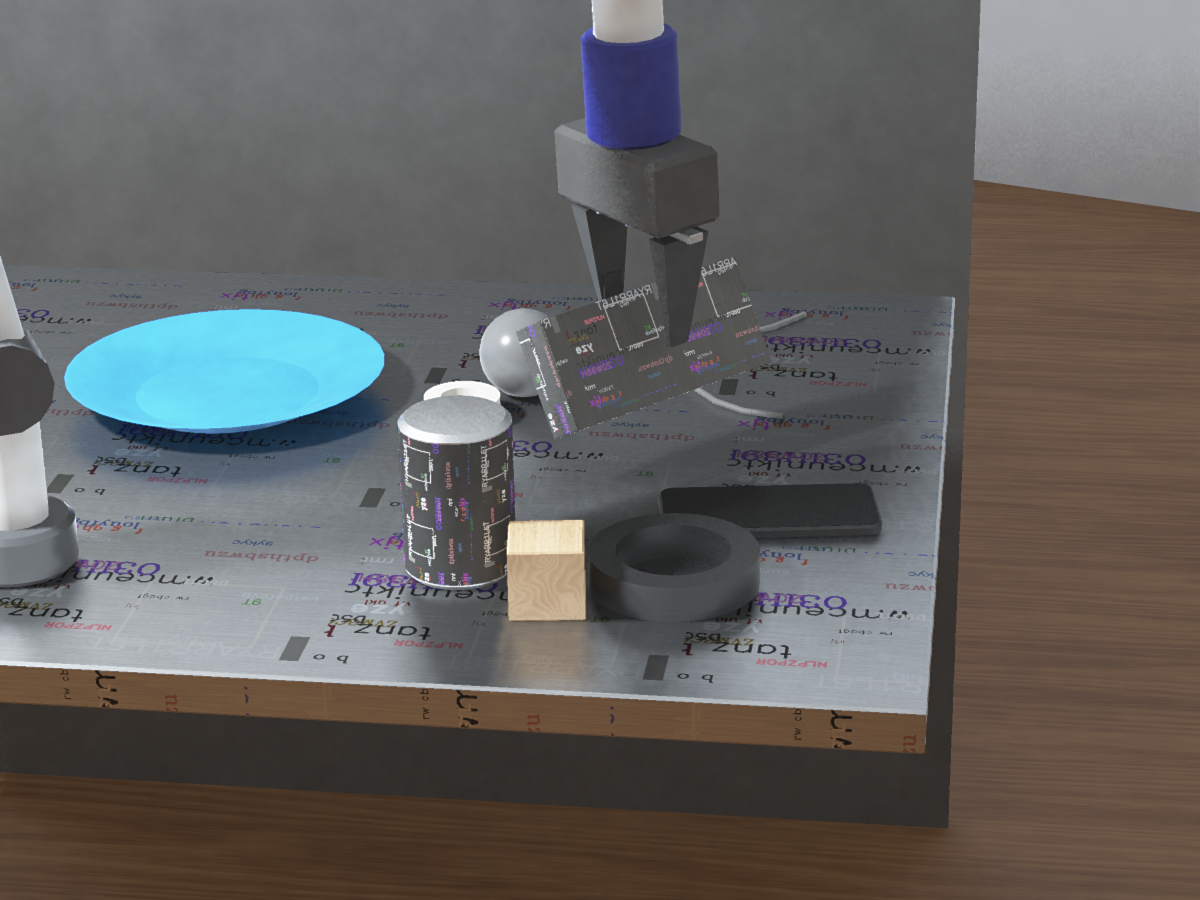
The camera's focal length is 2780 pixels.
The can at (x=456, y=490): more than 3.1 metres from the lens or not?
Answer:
No
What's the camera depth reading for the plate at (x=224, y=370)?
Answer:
2.16 metres
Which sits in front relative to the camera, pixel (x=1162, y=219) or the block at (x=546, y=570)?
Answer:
The block at (x=546, y=570)
